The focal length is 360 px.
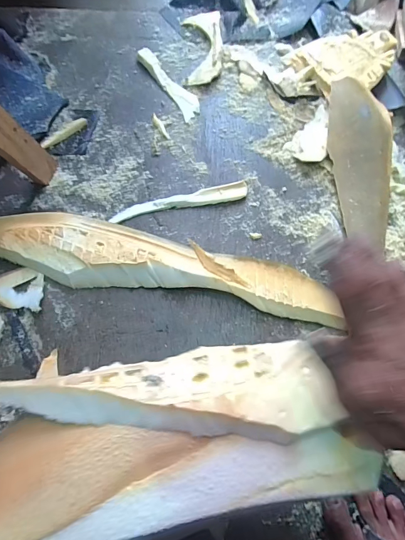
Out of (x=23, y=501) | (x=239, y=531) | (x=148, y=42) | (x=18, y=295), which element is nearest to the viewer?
(x=23, y=501)

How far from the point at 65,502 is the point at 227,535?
1.026 ft

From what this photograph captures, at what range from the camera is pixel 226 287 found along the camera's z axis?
0.584 meters

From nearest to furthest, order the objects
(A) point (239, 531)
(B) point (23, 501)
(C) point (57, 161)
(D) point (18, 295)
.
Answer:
(B) point (23, 501) → (A) point (239, 531) → (D) point (18, 295) → (C) point (57, 161)

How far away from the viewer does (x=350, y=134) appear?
66.3 centimetres

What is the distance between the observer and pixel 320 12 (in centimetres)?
79.2

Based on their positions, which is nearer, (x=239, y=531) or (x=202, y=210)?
(x=239, y=531)

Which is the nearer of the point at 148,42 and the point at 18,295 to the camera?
the point at 18,295

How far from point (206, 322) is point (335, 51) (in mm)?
611

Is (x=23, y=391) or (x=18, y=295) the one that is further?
(x=18, y=295)

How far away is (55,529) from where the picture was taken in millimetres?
267

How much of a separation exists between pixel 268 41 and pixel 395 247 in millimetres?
546

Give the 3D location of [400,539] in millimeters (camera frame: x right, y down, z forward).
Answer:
(250, 340, 449)

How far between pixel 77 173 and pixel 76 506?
0.589 metres

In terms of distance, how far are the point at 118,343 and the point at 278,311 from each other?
0.875 feet

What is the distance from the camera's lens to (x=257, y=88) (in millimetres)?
755

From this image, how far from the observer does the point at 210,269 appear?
0.596m

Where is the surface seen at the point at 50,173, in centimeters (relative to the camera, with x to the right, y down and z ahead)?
(-29.5, -18.8, 68.9)

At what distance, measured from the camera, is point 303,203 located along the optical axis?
26.12 inches

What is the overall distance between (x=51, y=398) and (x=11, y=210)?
1.657ft

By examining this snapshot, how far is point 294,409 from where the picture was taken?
0.302m

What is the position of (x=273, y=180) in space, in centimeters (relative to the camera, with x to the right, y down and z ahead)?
(13.7, -17.3, 68.2)

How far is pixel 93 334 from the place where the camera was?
588 mm
